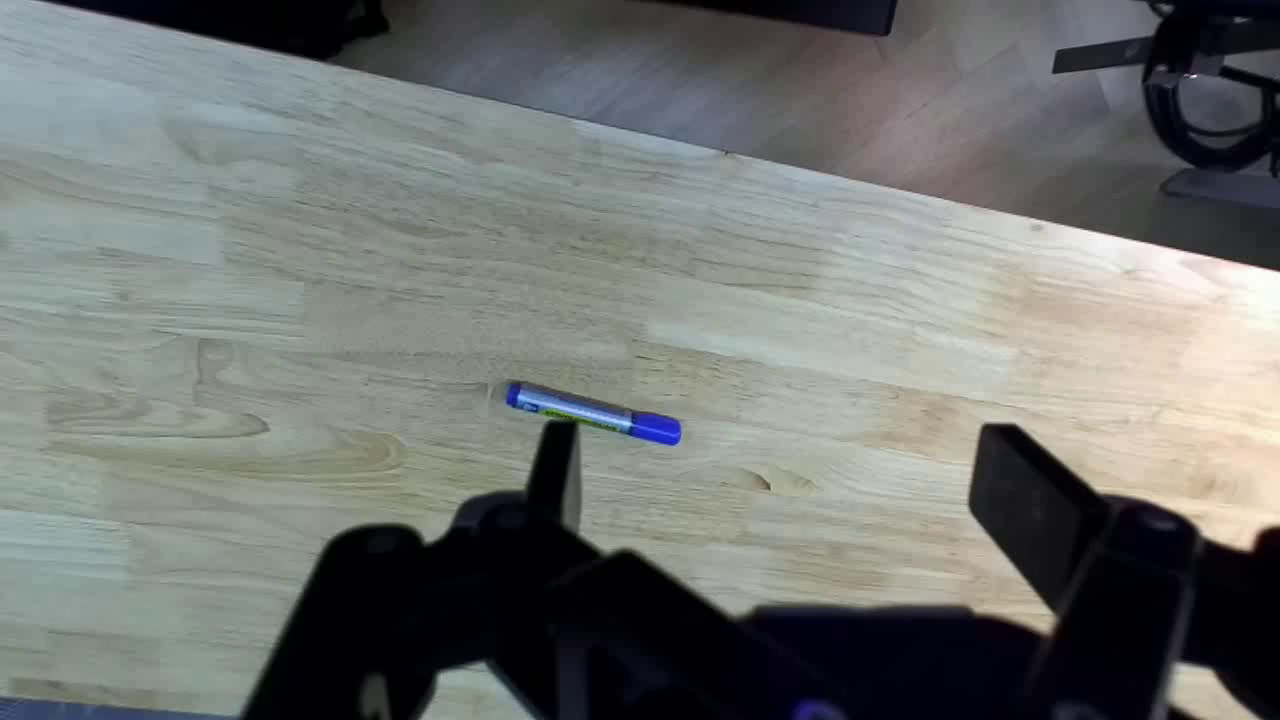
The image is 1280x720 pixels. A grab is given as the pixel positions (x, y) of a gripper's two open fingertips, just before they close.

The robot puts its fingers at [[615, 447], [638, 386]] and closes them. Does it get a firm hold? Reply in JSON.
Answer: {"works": true}

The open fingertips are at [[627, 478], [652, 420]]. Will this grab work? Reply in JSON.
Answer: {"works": false, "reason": "finger_hits_object"}

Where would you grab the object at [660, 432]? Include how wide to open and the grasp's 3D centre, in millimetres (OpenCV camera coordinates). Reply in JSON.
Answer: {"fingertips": [[589, 432], [603, 386]], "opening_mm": 38, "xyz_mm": [-34, 33, 532]}

